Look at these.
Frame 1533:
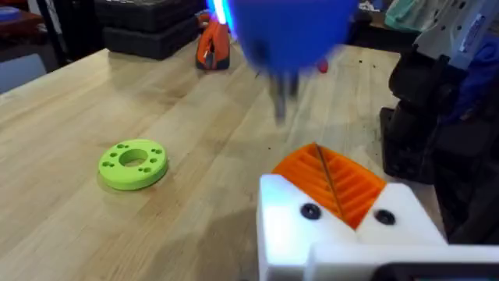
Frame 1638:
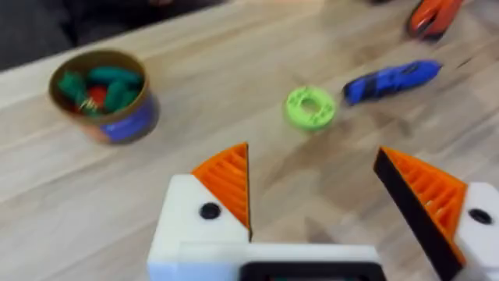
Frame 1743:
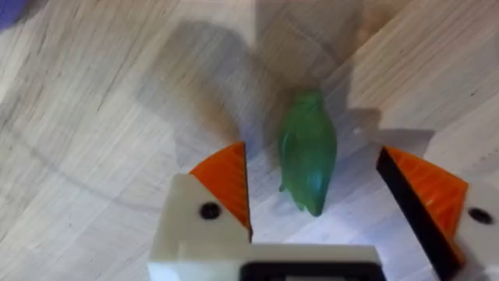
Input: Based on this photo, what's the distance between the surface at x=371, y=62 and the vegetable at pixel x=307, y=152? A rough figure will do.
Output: They're about 3 inches apart.
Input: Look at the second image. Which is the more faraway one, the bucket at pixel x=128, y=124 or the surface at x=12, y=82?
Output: The surface at x=12, y=82 is farther.
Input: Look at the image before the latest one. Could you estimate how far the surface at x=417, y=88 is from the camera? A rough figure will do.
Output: Depth: 22 inches.
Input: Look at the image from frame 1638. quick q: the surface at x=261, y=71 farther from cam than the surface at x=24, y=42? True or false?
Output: False.
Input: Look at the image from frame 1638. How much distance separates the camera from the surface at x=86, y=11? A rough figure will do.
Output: Approximately 42 inches.
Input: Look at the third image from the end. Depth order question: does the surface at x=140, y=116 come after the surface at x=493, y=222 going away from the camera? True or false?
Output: True.
